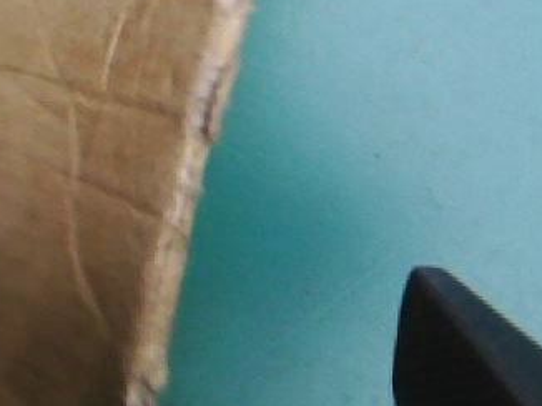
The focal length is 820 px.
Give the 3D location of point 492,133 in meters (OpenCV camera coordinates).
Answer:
(0.056, -0.018, 0.215)

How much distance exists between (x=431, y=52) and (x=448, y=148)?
0.03 meters

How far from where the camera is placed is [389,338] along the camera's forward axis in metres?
0.22

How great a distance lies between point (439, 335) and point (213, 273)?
0.11 m

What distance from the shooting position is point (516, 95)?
214mm

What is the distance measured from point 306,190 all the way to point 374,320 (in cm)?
3.7

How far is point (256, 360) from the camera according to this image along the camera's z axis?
0.718 feet

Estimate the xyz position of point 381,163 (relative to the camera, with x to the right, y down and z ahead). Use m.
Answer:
(0.028, -0.010, 0.214)

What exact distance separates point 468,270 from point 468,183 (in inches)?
0.86

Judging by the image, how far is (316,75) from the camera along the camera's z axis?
21.2 cm

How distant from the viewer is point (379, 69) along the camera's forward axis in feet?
0.70

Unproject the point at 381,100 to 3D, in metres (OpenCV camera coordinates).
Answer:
(0.028, -0.026, 0.213)

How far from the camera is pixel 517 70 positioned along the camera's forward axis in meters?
0.21

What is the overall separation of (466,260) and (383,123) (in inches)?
1.57

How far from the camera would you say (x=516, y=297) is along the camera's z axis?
21.9cm

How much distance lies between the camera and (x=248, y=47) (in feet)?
0.69

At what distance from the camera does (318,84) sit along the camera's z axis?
212mm
